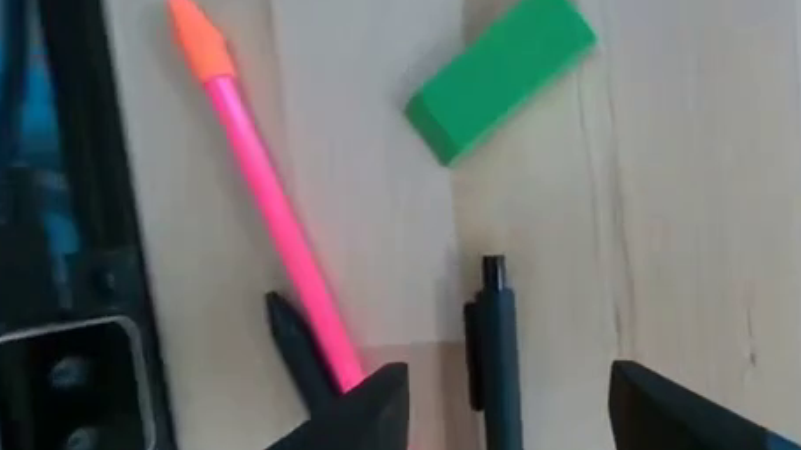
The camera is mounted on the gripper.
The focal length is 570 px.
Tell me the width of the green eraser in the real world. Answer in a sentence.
To fit around the green eraser, the fingers should spread 1.9cm.
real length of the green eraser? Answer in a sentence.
The object referred to as the green eraser is roughly 4.8cm long.
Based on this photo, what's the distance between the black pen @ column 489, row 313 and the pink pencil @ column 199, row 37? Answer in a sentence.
The Euclidean distance from the black pen @ column 489, row 313 to the pink pencil @ column 199, row 37 measures 10.9cm.
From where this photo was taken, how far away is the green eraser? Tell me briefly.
The green eraser lies at roughly 13.9cm from the camera.
